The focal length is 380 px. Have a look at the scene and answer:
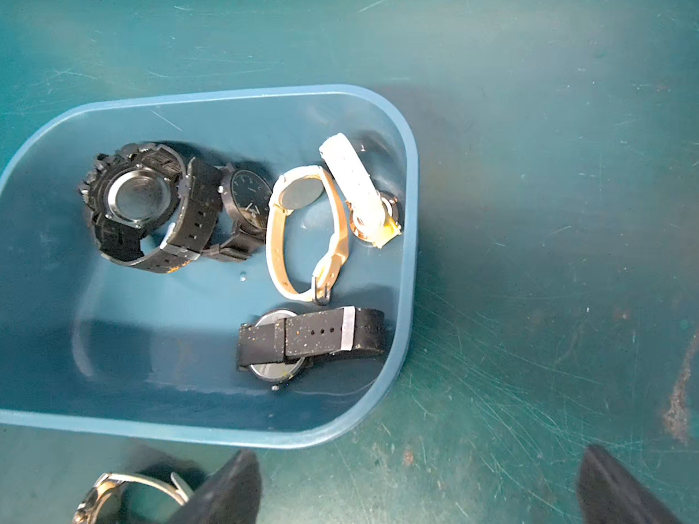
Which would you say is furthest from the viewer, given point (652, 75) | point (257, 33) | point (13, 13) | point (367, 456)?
point (13, 13)

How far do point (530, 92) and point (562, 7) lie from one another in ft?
0.25

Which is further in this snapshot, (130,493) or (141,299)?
(141,299)

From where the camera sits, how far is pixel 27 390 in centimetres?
23.0

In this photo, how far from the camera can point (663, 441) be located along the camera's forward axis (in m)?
0.16

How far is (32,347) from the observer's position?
0.25 meters

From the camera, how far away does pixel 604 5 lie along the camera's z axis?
0.25 meters

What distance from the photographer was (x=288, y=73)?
0.31 m

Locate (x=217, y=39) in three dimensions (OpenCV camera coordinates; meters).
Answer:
(-0.109, -0.177, 0.346)

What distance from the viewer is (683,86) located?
0.710 ft

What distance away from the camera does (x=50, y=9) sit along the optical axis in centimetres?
42.4

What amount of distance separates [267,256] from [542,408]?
0.581 feet

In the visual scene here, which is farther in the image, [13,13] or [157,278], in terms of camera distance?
[13,13]

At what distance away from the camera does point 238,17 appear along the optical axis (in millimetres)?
348

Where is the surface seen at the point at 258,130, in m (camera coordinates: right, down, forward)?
(-0.054, -0.076, 0.247)

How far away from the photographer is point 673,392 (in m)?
0.17

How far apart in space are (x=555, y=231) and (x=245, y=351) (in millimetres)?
196

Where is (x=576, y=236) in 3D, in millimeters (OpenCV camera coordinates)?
(136, -14, 207)

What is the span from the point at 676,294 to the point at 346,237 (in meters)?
0.19

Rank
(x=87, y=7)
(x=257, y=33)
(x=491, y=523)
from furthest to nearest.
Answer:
(x=87, y=7) → (x=257, y=33) → (x=491, y=523)

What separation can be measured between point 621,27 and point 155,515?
41.5 cm

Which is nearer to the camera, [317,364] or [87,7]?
[317,364]

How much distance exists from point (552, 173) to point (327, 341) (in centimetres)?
16.8
